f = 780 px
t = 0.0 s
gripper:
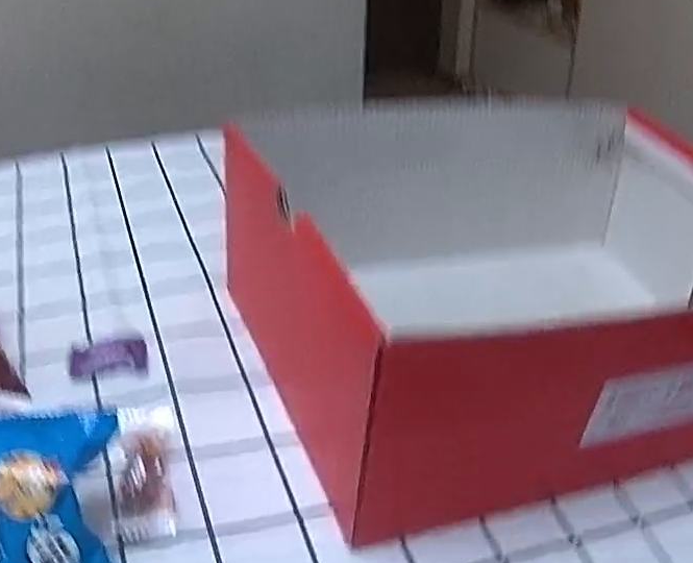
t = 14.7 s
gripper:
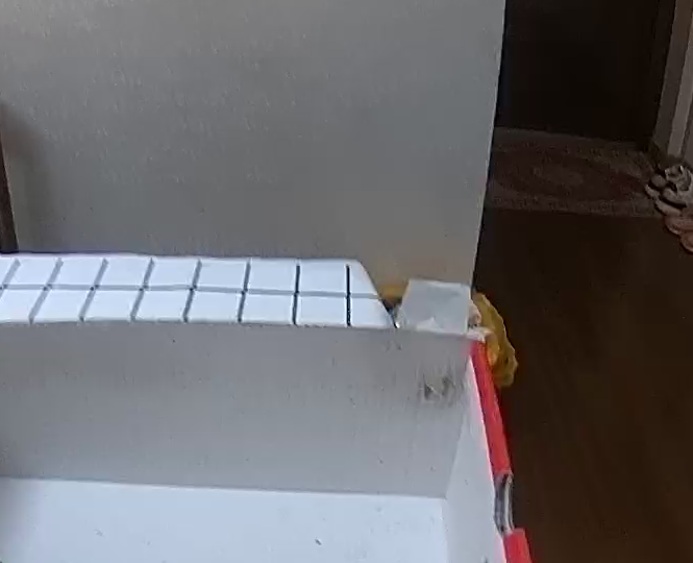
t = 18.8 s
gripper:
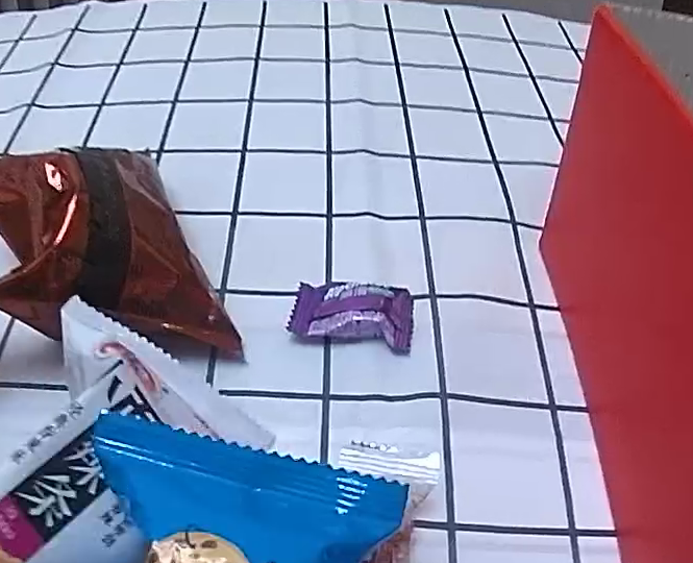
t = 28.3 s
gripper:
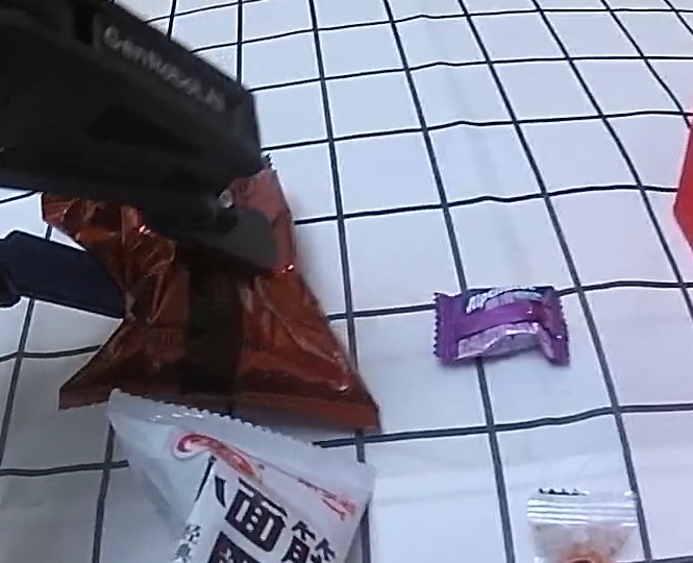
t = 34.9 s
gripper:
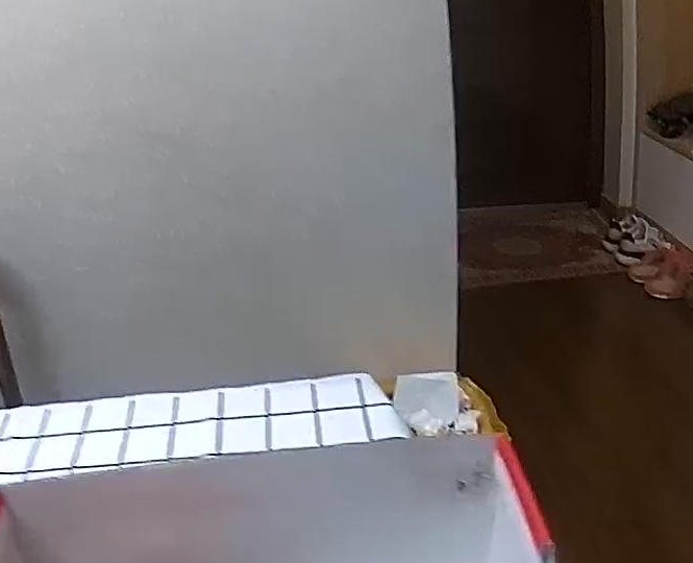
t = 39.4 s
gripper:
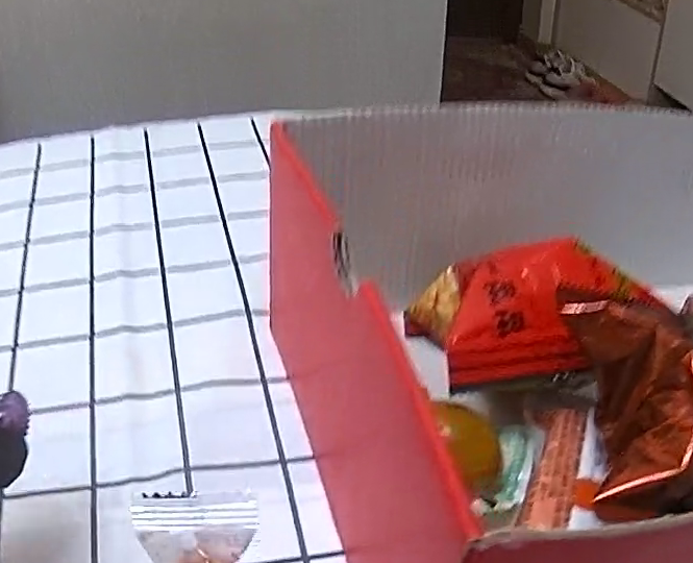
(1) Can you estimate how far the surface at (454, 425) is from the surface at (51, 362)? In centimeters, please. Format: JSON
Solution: {"estimate_cm": 17.9}
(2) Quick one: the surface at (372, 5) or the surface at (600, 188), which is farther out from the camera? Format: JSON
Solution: {"estimate": "surface at (372, 5)"}
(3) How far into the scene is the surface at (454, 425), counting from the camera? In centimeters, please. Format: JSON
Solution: {"estimate_cm": 26.6}
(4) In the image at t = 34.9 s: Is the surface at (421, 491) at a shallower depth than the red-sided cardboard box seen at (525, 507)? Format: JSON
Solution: {"estimate": false}
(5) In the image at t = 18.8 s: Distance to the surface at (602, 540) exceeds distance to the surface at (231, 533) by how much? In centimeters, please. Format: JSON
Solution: {"estimate_cm": 8.7}
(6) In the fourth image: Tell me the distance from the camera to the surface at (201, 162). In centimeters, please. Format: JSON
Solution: {"estimate_cm": 13.6}
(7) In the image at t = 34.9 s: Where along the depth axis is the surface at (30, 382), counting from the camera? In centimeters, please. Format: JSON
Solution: {"estimate_cm": 128.4}
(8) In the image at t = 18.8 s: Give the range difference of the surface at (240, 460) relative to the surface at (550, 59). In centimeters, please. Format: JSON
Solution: {"estimate_cm": -30.1}
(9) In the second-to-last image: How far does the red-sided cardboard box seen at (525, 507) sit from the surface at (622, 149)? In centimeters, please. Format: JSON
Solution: {"estimate_cm": 269.6}
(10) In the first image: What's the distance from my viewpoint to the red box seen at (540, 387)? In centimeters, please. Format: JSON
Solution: {"estimate_cm": 27.1}
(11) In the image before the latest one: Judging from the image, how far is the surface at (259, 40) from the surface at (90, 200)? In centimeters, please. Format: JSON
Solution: {"estimate_cm": 36.3}
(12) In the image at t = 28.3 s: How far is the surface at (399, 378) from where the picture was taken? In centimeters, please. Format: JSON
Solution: {"estimate_cm": 22.3}
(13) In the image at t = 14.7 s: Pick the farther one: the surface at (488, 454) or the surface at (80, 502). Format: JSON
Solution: {"estimate": "surface at (80, 502)"}
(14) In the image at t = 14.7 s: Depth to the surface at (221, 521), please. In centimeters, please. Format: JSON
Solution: {"estimate_cm": 36.9}
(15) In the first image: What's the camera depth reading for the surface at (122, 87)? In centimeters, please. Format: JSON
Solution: {"estimate_cm": 121.2}
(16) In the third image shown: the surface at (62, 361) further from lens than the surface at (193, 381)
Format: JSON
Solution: {"estimate": true}
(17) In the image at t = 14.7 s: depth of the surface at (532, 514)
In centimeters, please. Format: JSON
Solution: {"estimate_cm": 131.2}
